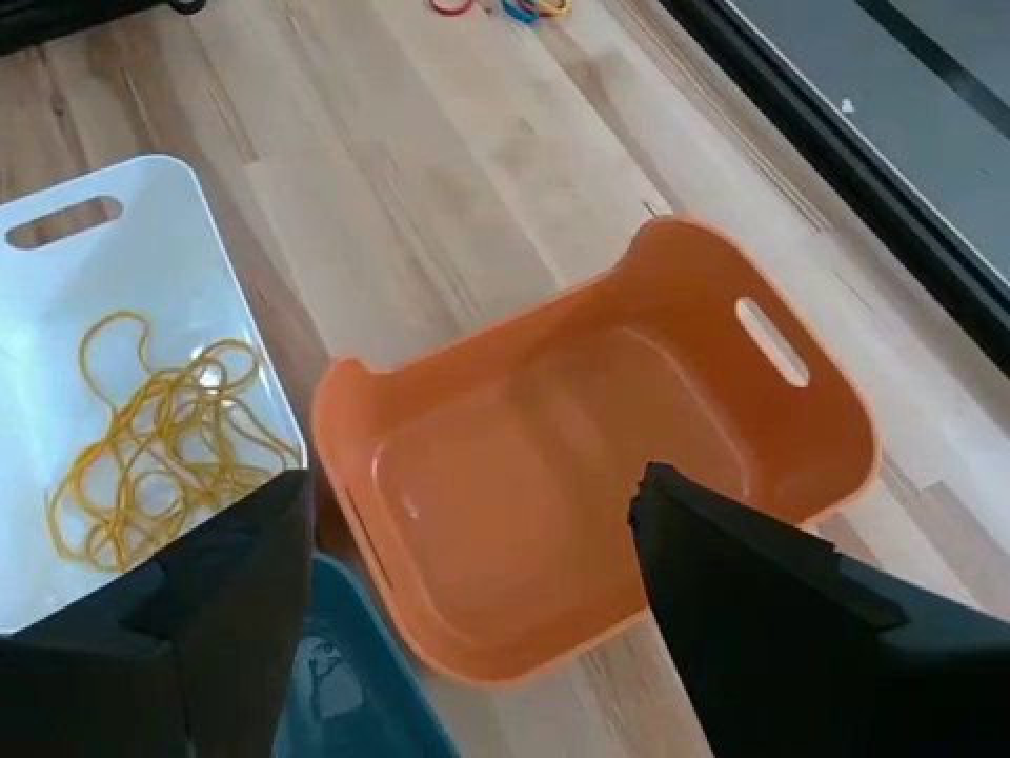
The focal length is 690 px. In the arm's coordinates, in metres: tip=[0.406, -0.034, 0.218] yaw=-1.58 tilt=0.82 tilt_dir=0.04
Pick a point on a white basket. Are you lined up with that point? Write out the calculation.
White basket: pixel (13, 302)
Spot straight below the gripper: (467, 638)
Offset right in the image ≈ -0.238 m
Offset up in the image ≈ 0.164 m
Image right, in the arm's axes = (cos(yaw), sin(yaw)) = (cos(-1.58), sin(-1.58)) = (-0.009, -1.000)
Image up, in the arm's axes = (-sin(yaw), cos(yaw)) = (1.000, -0.009)
Move = offset right × image right + offset up × image up = -0.238 × (-0.009, -1.000) + 0.164 × (1.000, -0.009) = (0.166, 0.237) m
New position = tip + move = (0.406, -0.034) + (0.166, 0.237) = (0.572, 0.203) m
Distance to move = √(0.166² + 0.237²) = 0.289 m
Lined up (within 0.02 m)? 0.289 ≥ 0.02, so no
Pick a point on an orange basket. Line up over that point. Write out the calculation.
Orange basket: pixel (491, 443)
Spot straight below the gripper: (467, 638)
Offset right in the image ≈ 0.014 m
Offset up in the image ≈ 0.094 m
Image right, in the arm's axes = (cos(yaw), sin(yaw)) = (cos(-1.58), sin(-1.58)) = (-0.009, -1.000)
Image up, in the arm's axes = (-sin(yaw), cos(yaw)) = (1.000, -0.009)
Move = offset right × image right + offset up × image up = 0.014 × (-0.009, -1.000) + 0.094 × (1.000, -0.009) = (0.094, -0.015) m
New position = tip + move = (0.406, -0.034) + (0.094, -0.015) = (0.500, -0.049) m
Distance to move = √(0.094² + (-0.015)²) = 0.095 m
Lined up to begin with (within 0.02 m)? 0.095 ≥ 0.02, so no
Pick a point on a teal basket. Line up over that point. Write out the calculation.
Teal basket: pixel (354, 712)
Spot straight below the gripper: (467, 638)
Offset right in the image ≈ -0.050 m
Offset up in the image ≈ -0.030 m
Image right, in the arm's axes = (cos(yaw), sin(yaw)) = (cos(-1.58), sin(-1.58)) = (-0.009, -1.000)
Image up, in the arm's axes = (-sin(yaw), cos(yaw)) = (1.000, -0.009)
Move = offset right × image right + offset up × image up = -0.050 × (-0.009, -1.000) + (-0.030) × (1.000, -0.009) = (-0.030, 0.050) m
New position = tip + move = (0.406, -0.034) + (-0.030, 0.050) = (0.376, 0.016) m
Distance to move = √((-0.030)² + 0.050²) = 0.058 m
Lined up to begin with (within 0.02 m)? 0.058 ≥ 0.02, so no
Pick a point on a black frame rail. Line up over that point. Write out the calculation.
Black frame rail: pixel (1004, 325)
Spot straight below the gripper: (467, 638)
Offset right in the image ≈ 0.284 m
Offset up in the image ≈ 0.152 m
Image right, in the arm's axes = (cos(yaw), sin(yaw)) = (cos(-1.58), sin(-1.58)) = (-0.009, -1.000)
Image up, in the arm's axes = (-sin(yaw), cos(yaw)) = (1.000, -0.009)
Move = offset right × image right + offset up × image up = 0.284 × (-0.009, -1.000) + 0.152 × (1.000, -0.009) = (0.149, -0.285) m
New position = tip + move = (0.406, -0.034) + (0.149, -0.285) = (0.555, -0.319) m
Distance to move = √(0.149² + (-0.285)²) = 0.322 m
Lined up to begin with (within 0.02 m)? 0.322 ≥ 0.02, so no
